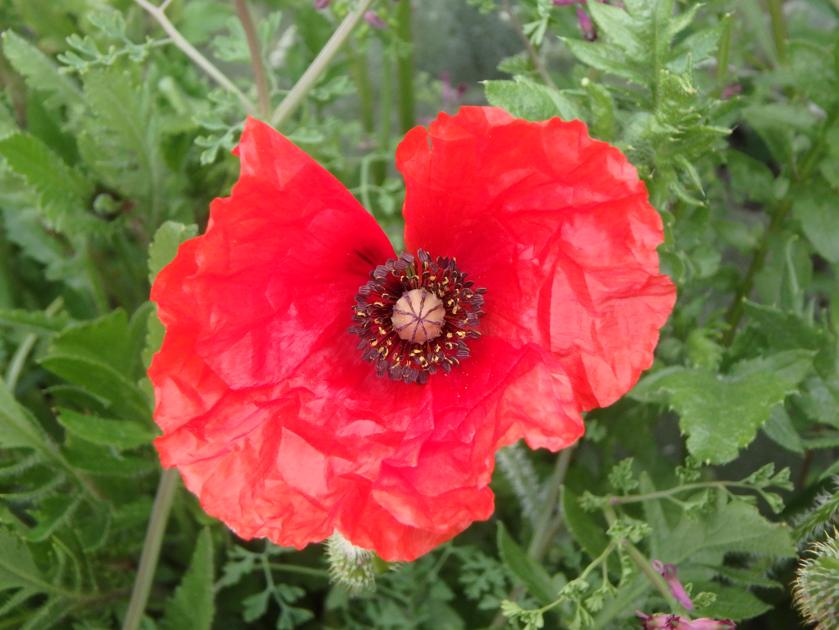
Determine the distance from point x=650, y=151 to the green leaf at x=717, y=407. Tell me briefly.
Approximately 41 mm.

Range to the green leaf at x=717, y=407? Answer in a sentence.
The camera is 184 mm from the green leaf at x=717, y=407.

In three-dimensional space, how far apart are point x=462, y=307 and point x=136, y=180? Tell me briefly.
About 75 mm.

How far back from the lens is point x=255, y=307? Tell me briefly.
Looks like 174 mm.

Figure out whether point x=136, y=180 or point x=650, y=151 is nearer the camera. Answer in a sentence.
Point x=650, y=151 is closer to the camera.

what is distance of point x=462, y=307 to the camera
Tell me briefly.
About 192 mm.

